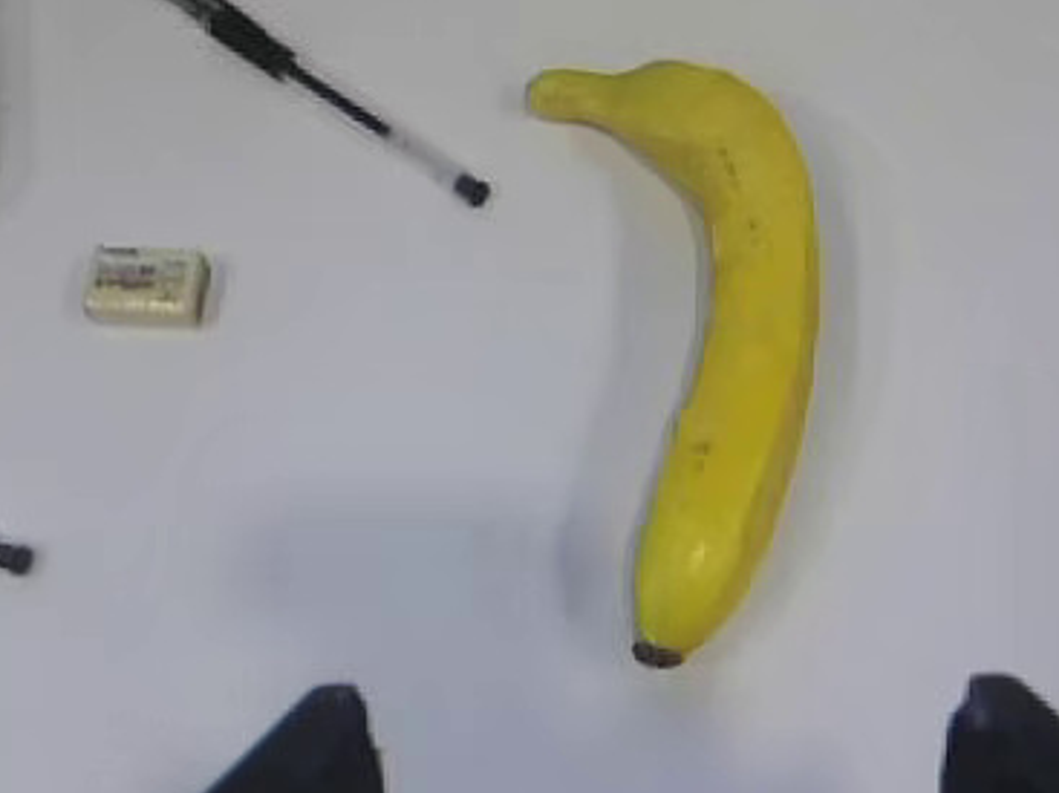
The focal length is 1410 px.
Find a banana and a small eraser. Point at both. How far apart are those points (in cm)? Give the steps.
Banana: pixel (693, 119), depth ≈ 42.0 cm
Small eraser: pixel (134, 284), depth ≈ 42.5 cm
Difference in the image plane ≈ 17.4 cm
Depth difference = 42.5 - 42.0 = 0.5 cm
Total distance = √(difference in the image plane² + depth difference²) = √(17.4² + 0.5²) = 17.4 cm
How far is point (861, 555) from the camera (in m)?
0.397
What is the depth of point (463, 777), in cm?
37.5
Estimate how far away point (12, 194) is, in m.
0.452
